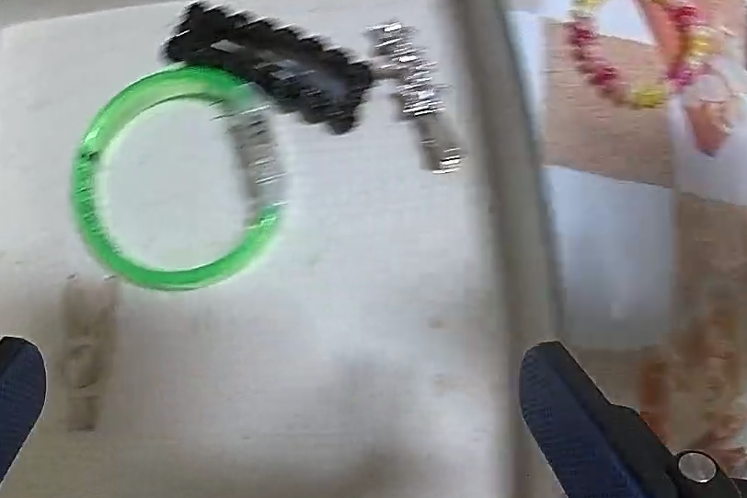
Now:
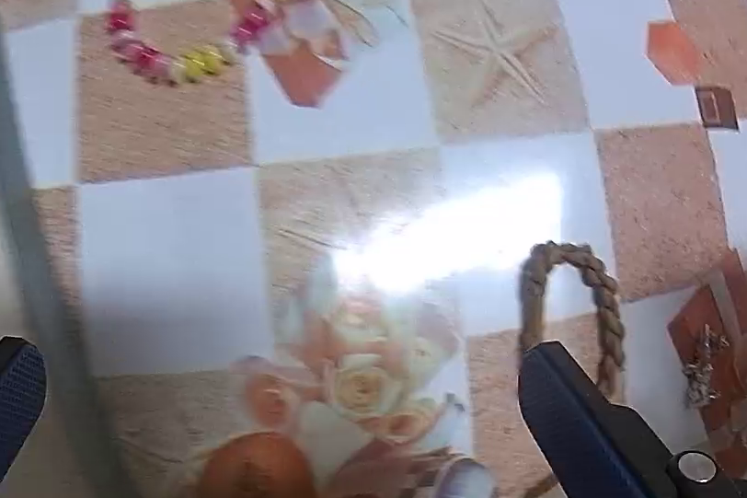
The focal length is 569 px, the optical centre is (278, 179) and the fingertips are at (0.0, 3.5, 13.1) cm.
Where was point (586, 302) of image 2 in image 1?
out of view
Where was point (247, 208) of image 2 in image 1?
[667, 222]
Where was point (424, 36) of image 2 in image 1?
out of view
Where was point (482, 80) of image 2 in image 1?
out of view
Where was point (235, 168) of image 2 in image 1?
[663, 188]
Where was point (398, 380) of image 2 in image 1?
[732, 385]
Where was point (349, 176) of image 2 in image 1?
[726, 217]
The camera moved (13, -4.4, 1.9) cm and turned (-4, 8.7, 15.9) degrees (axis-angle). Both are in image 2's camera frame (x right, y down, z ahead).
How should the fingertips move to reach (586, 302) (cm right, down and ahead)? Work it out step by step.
In image 1: out of view, so can't triangulate
Depth by eye: about 17.8 cm
Right of the camera: about 10.9 cm
Down from the camera: about 4.4 cm
From the fingertips = (right, down, depth) - fingertips = (10.9, 4.4, 17.8) - (0.0, 3.5, 13.1) = (10.9, 0.9, 4.7) cm
Between the fingers? no
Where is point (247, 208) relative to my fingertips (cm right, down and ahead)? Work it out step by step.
In image 1: (667, 222)
Lens distortion: too large to triangulate
Depth by eye: about 18.7 cm
Right of the camera = (x - centre x) * depth / focal length = (247 - 278) * 18.7 / 569 = -1.0 cm
Down from the camera = (y - centre y) * depth / focal length = (208 - 179) * 18.7 / 569 = 1.0 cm
From the fingertips = (right, down, depth) - fingertips = (-1.0, 1.0, 18.7) - (0.0, 3.5, 13.1) = (-1.0, -2.5, 5.6) cm
Between the fingers? no
